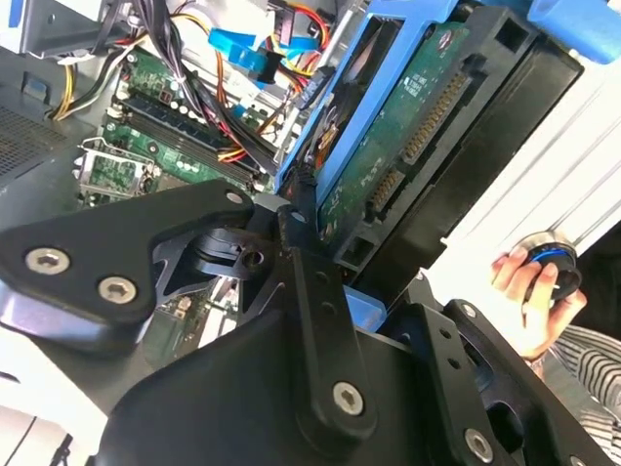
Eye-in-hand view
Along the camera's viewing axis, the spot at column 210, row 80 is 36 centimetres out.
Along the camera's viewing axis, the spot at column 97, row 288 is 6 centimetres out.
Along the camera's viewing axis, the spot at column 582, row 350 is 73 centimetres out.
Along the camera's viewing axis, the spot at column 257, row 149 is 31 centimetres out.
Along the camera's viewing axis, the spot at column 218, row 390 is 6 centimetres out.
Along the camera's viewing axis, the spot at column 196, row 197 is 10 centimetres out.
